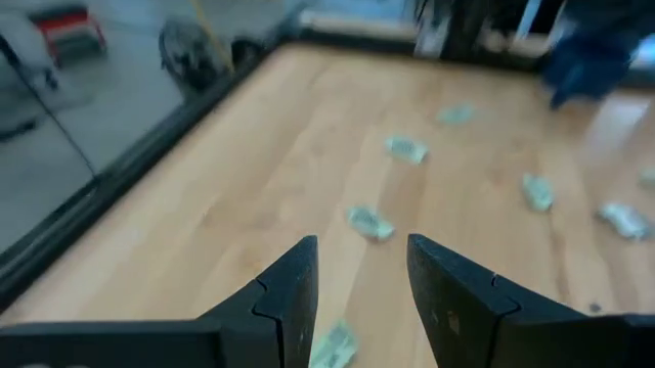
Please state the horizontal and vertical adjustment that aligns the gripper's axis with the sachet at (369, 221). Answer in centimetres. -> It's 3.3 centimetres right and 10.6 centimetres down.
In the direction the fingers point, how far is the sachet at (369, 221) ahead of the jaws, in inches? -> Estimated 9.4 inches.
